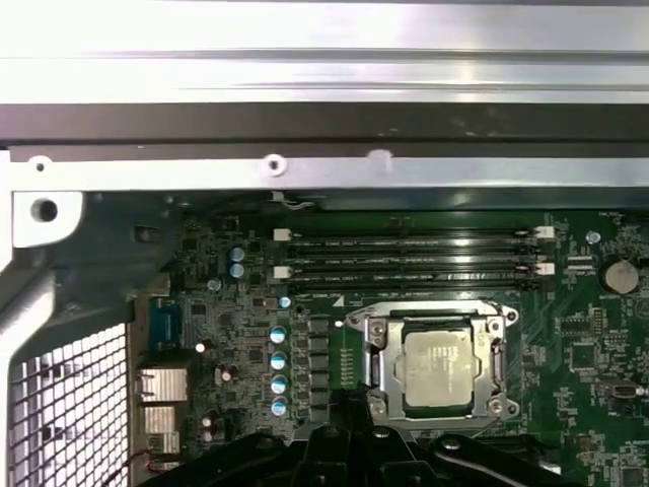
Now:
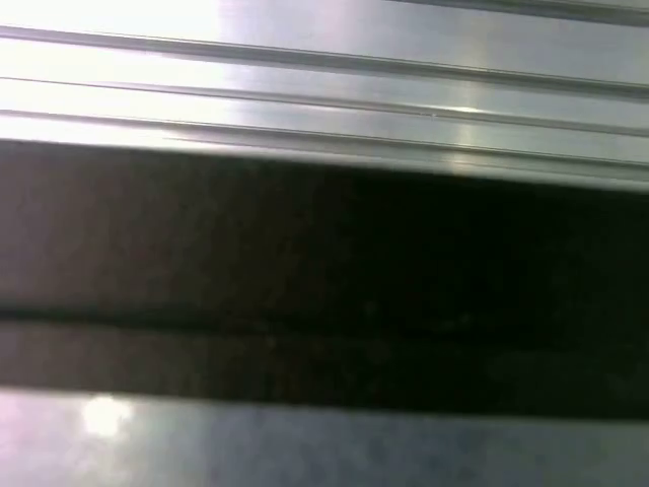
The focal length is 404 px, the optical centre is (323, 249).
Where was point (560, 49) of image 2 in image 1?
[590, 30]
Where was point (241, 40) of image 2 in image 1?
[354, 45]
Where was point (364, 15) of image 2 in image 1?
[441, 18]
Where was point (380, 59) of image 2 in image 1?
[456, 51]
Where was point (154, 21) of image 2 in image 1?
[290, 37]
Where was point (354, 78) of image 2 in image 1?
[438, 67]
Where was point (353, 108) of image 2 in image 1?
[439, 89]
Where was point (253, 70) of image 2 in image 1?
[364, 67]
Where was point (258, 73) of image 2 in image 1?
[367, 69]
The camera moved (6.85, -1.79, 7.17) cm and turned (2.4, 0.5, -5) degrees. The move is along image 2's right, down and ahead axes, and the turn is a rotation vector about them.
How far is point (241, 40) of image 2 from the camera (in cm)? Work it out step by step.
Same point in image 1: (354, 45)
Lens distortion: small
Corrected for the turn = (354, 45) rotated by (-2.4, -0.5, 5) degrees = (366, 69)
Parallax in x = 366 - 241 = 125 px
Pixels from centre = 366 - 323 = 43 px
Depth = (focal length * move right - pixels from centre * move ahead) / parallax = (404 * 6.85 - 43 * 7.17) / 125 = (2767.4 - 308.31) / 125 = 2459.09 / 125 = 19.7 cm
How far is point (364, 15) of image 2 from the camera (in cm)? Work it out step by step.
Same point in image 1: (441, 18)
Lens distortion: small
Corrected for the turn = (441, 18) rotated by (-2.4, -0.5, 5) degrees = (453, 51)
Parallax in x = 453 - 364 = 89 px
Pixels from centre = 453 - 323 = 130 px
Depth = (focal length * move right - pixels from centre * move ahead) / parallax = (404 * 6.85 - 130 * 7.17) / 89 = (2767.4 - 932.1) / 89 = 1835.3 / 89 = 20.6 cm
